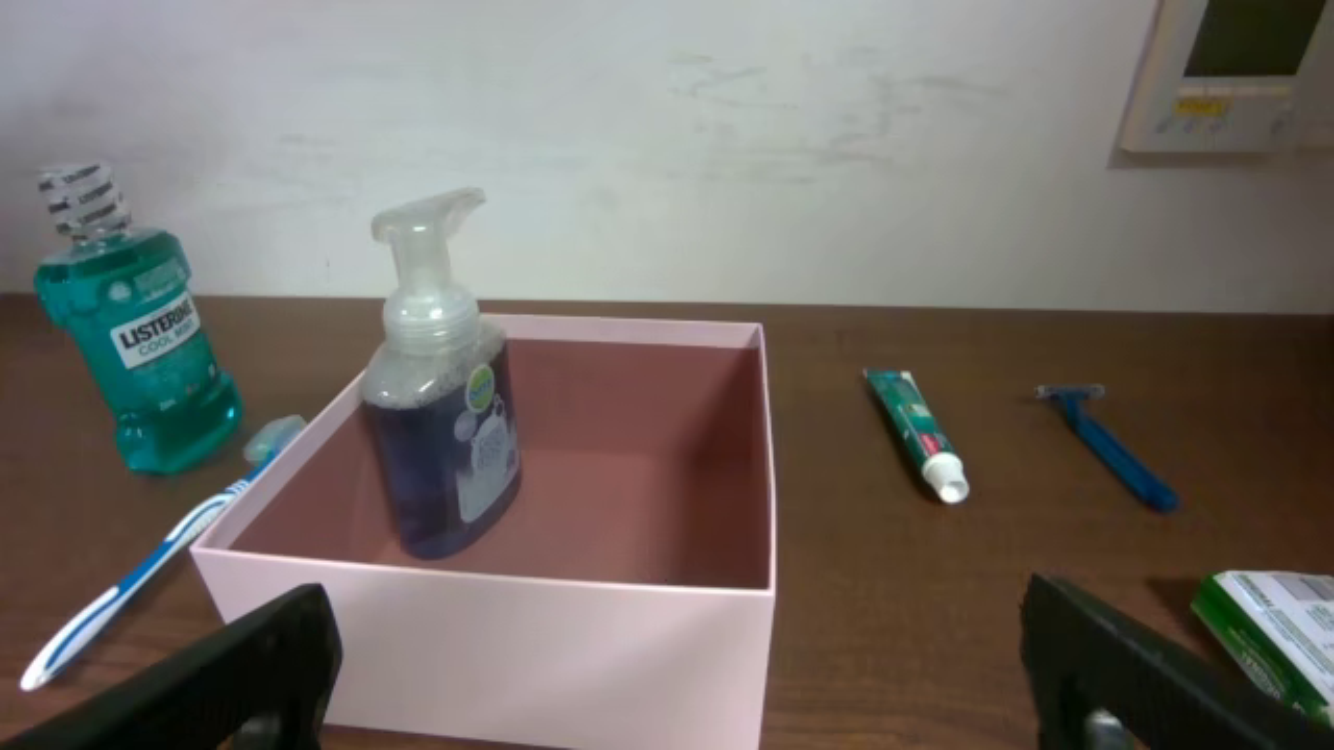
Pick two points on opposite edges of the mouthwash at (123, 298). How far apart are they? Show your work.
Physical size ~ 17.6 cm
Opposite edges: (59, 169), (203, 457)
Size in pixels = sqrt((203 - 59)**2 + (457 - 169)**2) = 322 px
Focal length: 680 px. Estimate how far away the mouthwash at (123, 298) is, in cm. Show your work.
Depth = focal length * physical size / size in pixels = 680 * 17.6 / 322 = 37.2 cm
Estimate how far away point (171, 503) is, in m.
0.38
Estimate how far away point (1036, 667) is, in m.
0.09
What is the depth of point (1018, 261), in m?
0.59
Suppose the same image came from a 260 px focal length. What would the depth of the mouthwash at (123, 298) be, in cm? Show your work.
Depth = focal length * physical size / size in pixels = 260 * 17.6 / 322 = 14.2 cm
